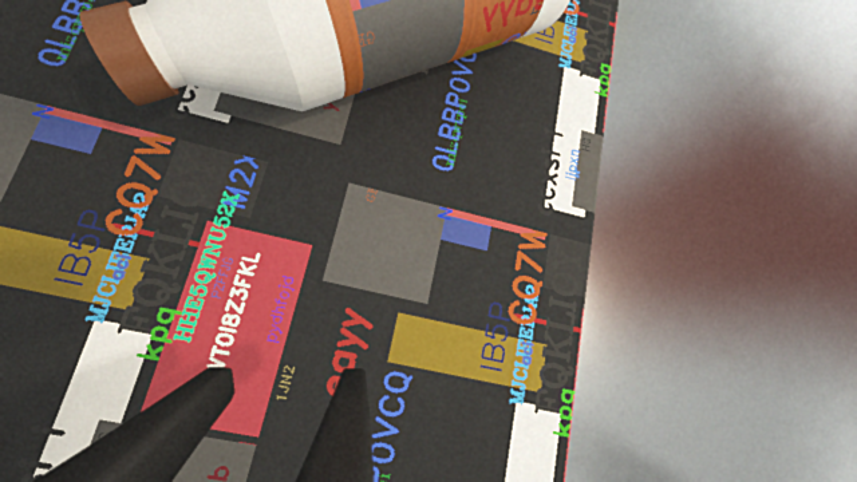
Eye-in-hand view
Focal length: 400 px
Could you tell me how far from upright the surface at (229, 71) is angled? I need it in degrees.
16 degrees.
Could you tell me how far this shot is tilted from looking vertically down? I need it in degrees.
15 degrees.
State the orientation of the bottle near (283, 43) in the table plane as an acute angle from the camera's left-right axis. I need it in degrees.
26 degrees.
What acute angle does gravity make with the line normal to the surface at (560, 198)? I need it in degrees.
0 degrees.
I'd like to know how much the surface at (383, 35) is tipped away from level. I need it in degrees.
63 degrees.
